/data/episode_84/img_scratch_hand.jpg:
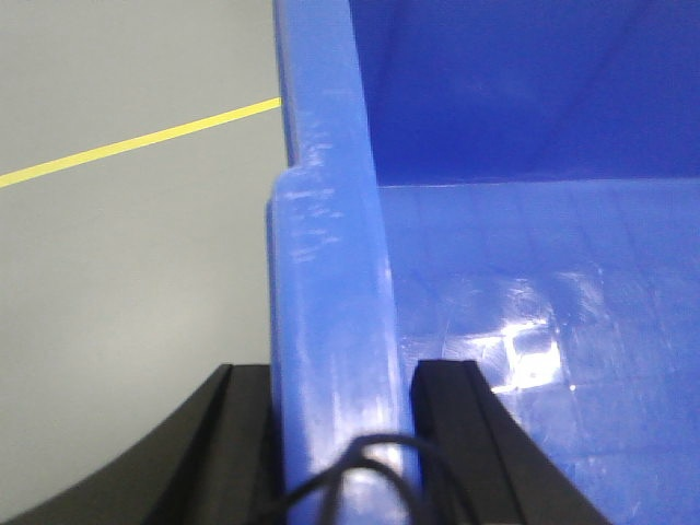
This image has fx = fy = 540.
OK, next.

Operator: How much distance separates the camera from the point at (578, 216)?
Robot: approx. 12.8 in
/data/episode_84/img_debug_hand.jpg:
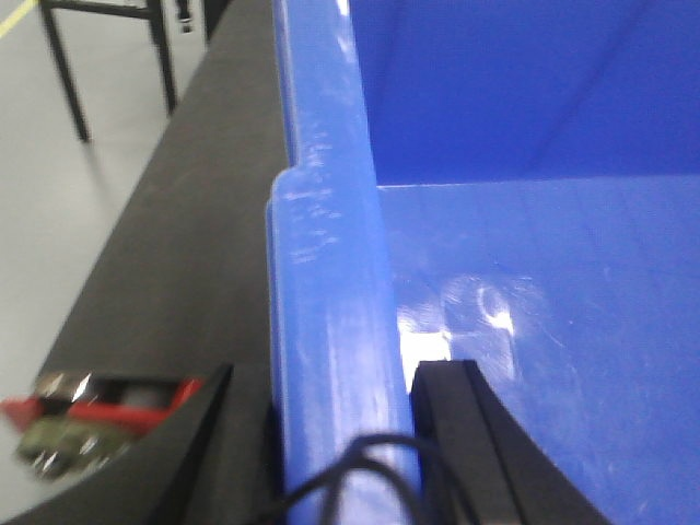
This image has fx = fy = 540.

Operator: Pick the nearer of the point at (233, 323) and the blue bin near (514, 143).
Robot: the blue bin near (514, 143)
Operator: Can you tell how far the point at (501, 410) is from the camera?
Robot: approx. 3.6 in
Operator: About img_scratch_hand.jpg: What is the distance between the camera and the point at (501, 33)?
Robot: approx. 9.1 in
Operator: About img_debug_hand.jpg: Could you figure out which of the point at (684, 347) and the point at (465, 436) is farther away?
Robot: the point at (684, 347)
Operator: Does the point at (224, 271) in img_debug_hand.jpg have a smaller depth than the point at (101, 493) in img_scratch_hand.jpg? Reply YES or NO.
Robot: NO
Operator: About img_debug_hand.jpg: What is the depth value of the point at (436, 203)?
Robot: approx. 12.7 in
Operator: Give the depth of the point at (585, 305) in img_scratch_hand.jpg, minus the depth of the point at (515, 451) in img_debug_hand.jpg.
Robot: 8.7 in
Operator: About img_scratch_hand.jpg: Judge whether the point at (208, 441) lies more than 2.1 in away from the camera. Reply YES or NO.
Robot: YES
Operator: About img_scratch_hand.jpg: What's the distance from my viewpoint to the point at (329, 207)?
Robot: approx. 4.2 in
